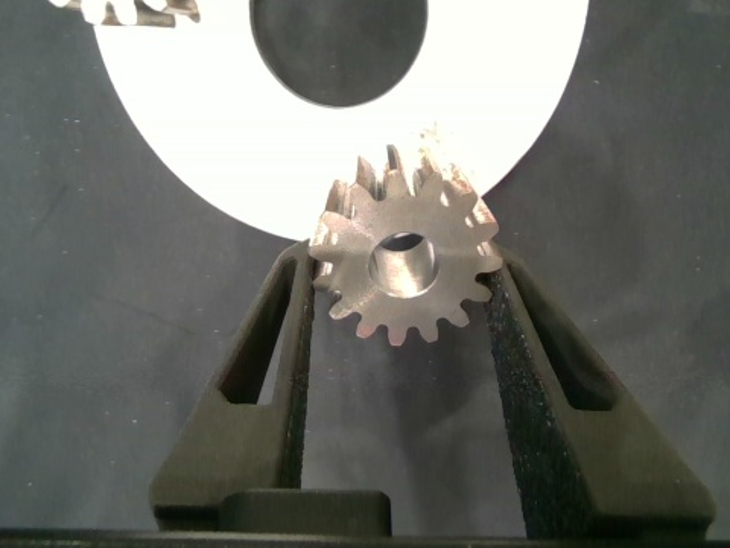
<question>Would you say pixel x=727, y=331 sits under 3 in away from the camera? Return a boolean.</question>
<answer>false</answer>
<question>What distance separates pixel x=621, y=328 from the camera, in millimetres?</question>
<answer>193 mm</answer>
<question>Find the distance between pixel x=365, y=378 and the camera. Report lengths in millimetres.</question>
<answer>198 mm</answer>
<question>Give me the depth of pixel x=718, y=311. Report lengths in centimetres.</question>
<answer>19.0 cm</answer>
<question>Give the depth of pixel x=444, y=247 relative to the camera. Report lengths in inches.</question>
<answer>4.1 in</answer>
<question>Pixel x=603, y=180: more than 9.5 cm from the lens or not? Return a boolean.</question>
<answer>true</answer>
